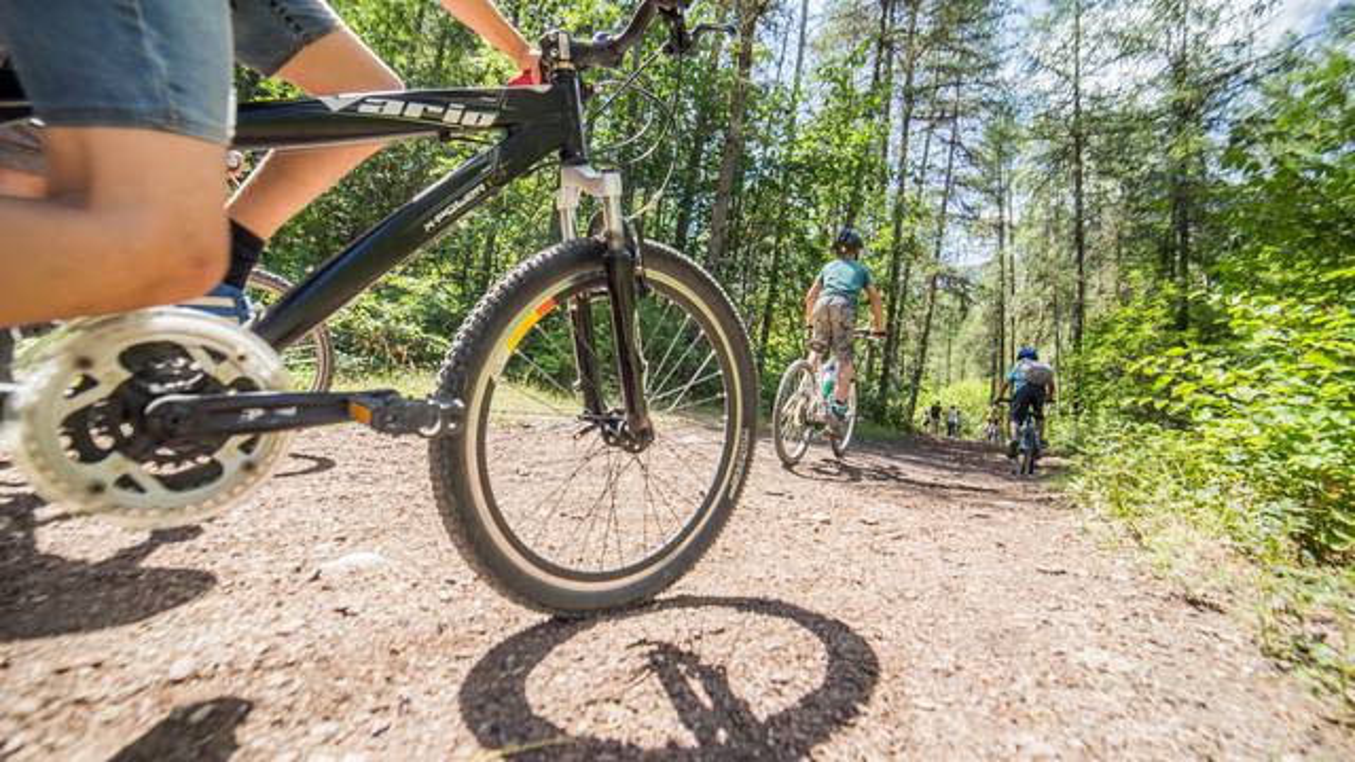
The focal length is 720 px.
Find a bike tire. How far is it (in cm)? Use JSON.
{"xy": [477, 392], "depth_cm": 110.8}
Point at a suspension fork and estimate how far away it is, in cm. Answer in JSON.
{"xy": [617, 295], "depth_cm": 126.5}
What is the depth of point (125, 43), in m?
0.762
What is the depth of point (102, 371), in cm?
89.8
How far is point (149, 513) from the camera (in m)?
0.914
